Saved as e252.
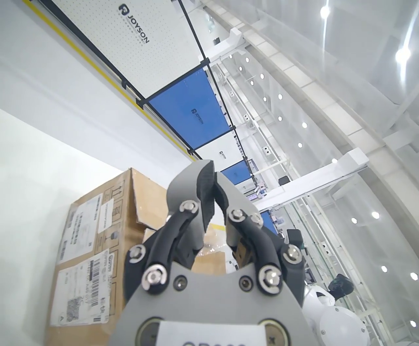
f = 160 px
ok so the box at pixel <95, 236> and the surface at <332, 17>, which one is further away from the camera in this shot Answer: the surface at <332, 17>
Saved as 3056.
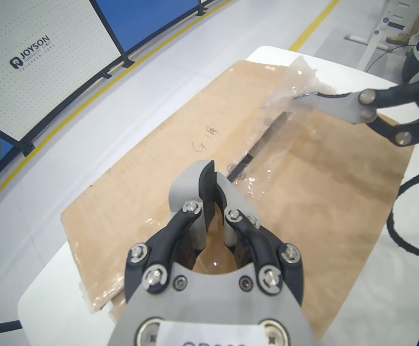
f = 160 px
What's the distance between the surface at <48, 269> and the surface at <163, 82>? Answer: ~1.71 m
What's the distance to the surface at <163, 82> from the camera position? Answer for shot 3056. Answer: ~1.57 m
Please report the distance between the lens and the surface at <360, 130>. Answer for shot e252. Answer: ~3.94 m
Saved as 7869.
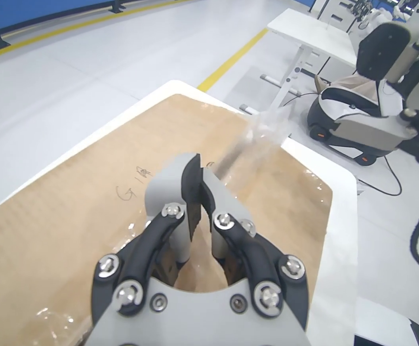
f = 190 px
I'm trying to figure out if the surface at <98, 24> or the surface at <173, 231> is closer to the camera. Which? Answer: the surface at <173, 231>
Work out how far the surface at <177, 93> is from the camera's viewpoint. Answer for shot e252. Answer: ~2.31 m
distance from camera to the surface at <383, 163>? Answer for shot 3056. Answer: ~0.13 m
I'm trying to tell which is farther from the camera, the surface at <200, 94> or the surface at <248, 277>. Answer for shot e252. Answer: the surface at <200, 94>
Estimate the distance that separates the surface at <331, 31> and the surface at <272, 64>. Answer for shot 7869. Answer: ~0.95 m
